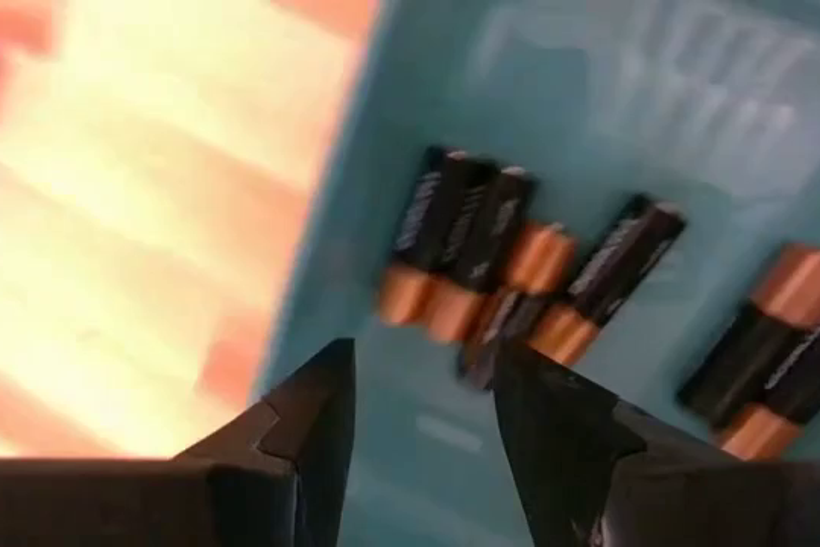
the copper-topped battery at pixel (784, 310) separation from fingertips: 3.3 inches.
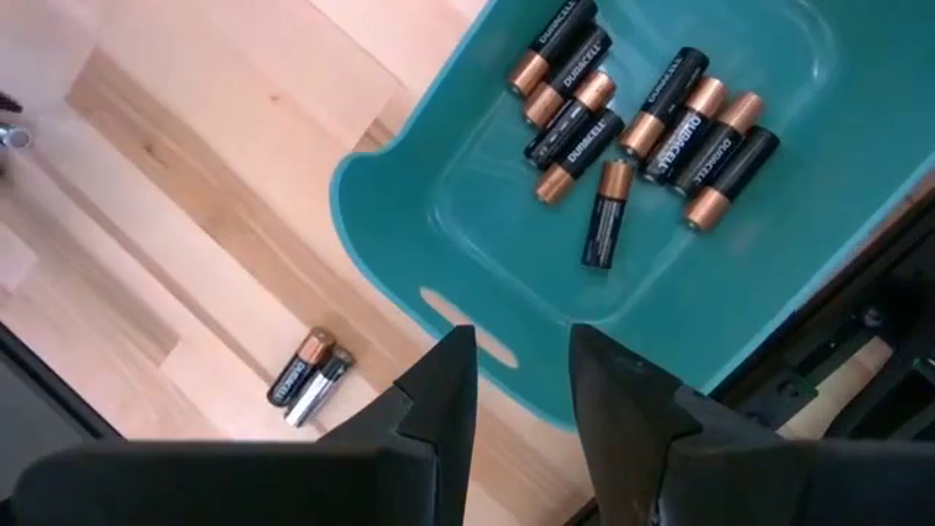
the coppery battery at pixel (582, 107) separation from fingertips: 5.6 inches.
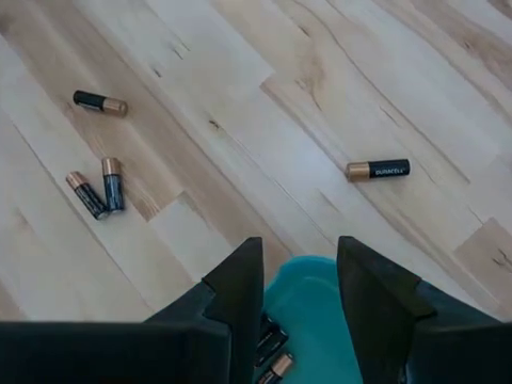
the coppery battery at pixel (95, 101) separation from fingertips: 11.2 inches.
